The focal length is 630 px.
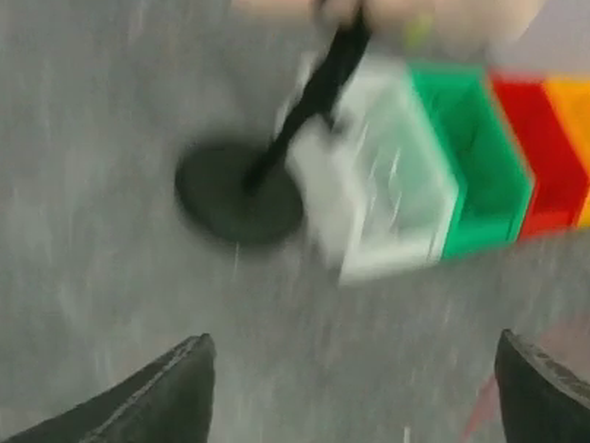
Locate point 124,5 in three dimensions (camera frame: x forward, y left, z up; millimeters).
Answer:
(595, 150, 192)

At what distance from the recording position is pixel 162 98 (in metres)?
0.567

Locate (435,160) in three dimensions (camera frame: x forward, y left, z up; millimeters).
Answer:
(584, -132, 57)

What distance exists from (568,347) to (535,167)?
0.226 meters

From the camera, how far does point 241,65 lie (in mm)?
631

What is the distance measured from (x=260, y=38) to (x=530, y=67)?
1.424 feet

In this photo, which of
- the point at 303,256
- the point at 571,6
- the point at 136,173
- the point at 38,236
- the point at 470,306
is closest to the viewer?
the point at 38,236

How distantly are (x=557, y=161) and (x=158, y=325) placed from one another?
20.32 inches

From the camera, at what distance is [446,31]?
33.0cm

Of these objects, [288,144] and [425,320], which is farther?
[425,320]

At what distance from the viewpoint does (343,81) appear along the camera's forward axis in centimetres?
42.2

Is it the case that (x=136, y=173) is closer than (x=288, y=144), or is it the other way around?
(x=288, y=144)

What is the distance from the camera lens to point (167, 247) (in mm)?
503

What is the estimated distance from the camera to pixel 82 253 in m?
0.470

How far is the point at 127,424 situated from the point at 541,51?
90.0 centimetres

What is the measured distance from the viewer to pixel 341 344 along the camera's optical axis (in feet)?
1.764

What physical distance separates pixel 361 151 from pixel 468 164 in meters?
0.134

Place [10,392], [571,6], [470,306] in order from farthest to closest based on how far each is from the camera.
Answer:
[571,6] → [470,306] → [10,392]

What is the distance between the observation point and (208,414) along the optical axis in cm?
14.0

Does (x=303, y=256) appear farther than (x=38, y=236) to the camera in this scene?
Yes

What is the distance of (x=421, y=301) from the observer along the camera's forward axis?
0.604 m

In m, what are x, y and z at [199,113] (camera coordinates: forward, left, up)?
(0.579, 0.083, 0.095)

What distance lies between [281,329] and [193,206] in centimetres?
12.1
